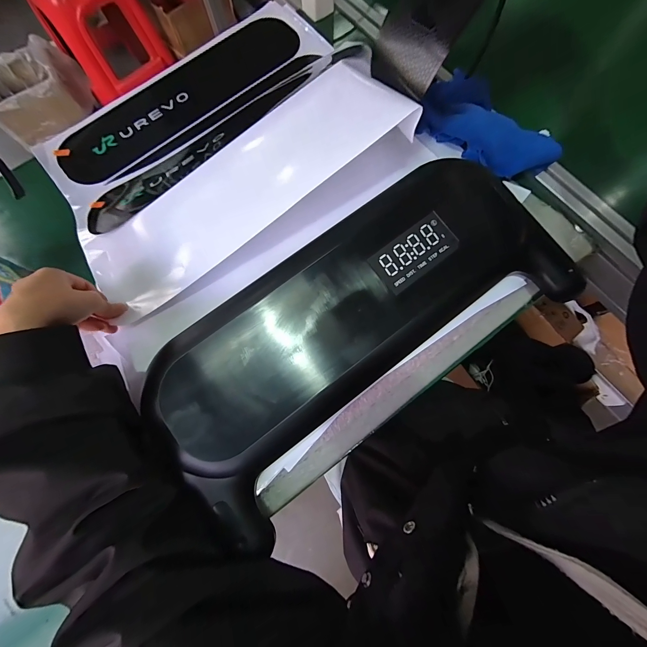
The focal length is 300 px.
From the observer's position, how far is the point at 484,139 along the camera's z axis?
38.5 cm

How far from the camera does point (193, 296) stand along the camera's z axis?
33.8cm

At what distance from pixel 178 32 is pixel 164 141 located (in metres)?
1.259

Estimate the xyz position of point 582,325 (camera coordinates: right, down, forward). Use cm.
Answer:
(71.7, 0.5, 82.8)

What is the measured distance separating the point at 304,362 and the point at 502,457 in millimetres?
206

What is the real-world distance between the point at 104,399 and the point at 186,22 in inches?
65.13

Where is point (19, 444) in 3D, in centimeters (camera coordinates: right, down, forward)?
(-20.8, 8.2, 20.4)

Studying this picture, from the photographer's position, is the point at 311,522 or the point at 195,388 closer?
the point at 195,388

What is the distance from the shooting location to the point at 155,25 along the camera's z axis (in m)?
1.223

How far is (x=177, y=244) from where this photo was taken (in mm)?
354

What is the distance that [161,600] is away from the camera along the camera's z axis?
209 mm

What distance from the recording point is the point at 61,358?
236mm

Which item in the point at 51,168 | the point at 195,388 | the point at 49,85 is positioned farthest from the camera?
the point at 49,85

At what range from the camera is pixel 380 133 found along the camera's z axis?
12.63 inches

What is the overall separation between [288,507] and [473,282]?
100.3 centimetres

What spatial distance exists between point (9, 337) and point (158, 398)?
0.117m

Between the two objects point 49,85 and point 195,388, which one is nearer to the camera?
point 195,388

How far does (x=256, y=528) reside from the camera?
286 mm

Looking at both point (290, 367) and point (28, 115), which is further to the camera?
point (28, 115)

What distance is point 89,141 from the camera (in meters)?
0.444

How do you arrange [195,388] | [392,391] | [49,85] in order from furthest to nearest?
[49,85]
[392,391]
[195,388]

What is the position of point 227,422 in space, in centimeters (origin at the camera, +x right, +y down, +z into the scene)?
(-9.3, 9.6, 28.8)

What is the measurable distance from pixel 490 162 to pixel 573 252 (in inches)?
6.12
